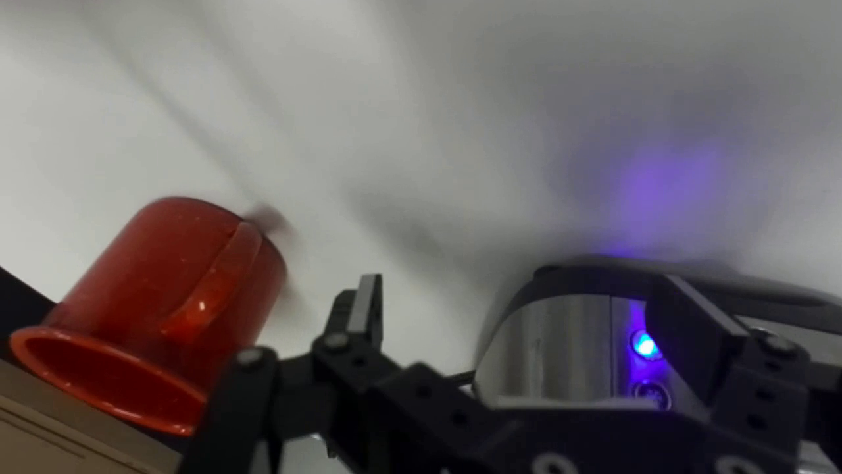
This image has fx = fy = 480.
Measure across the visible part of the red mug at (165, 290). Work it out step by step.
True size ≈ 11.3 cm
Opposite edges: (89, 403), (221, 208)
Size in pixels = √((221 - 89)² + (403 - 208)²) = 235 px
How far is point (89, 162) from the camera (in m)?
0.224
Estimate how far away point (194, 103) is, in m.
0.181
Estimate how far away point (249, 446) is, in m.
0.084
